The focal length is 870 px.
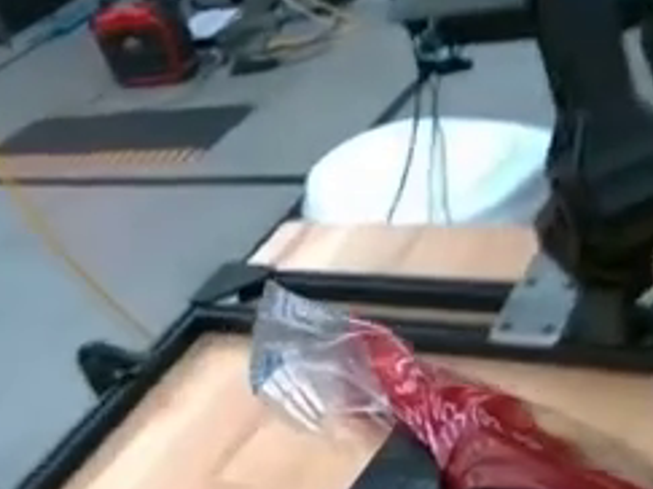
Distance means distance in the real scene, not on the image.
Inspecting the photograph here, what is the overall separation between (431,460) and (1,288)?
3131mm

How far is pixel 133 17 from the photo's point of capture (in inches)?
173.63

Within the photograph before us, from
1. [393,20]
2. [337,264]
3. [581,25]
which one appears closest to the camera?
[581,25]

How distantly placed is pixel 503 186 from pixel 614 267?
74.3 centimetres

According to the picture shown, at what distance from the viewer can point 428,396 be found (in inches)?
4.09

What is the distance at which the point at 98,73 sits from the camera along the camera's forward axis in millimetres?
4973

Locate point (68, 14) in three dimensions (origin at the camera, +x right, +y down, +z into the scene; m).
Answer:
(-1.664, -1.474, 5.825)

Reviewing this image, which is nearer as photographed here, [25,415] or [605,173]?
[605,173]

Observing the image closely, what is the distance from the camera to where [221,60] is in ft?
14.91

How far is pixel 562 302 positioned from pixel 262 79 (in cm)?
366.0

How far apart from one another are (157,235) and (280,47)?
5.698 feet

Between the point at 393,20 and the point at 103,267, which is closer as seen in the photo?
the point at 393,20

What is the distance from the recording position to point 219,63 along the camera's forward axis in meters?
4.52

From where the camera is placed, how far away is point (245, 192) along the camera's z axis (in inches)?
123.68

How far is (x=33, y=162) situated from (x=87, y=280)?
4.626ft

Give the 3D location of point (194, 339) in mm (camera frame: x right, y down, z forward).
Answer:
(-116, 85, 770)

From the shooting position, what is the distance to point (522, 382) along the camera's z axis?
598 millimetres

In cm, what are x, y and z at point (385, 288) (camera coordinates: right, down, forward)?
(4.9, 3.8, 72.0)

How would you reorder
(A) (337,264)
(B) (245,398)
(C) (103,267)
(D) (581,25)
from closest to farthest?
(D) (581,25) < (B) (245,398) < (A) (337,264) < (C) (103,267)

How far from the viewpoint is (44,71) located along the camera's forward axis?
5.35 metres

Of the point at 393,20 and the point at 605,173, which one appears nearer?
the point at 605,173

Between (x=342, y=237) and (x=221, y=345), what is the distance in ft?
0.54

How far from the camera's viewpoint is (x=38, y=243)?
324.0 centimetres
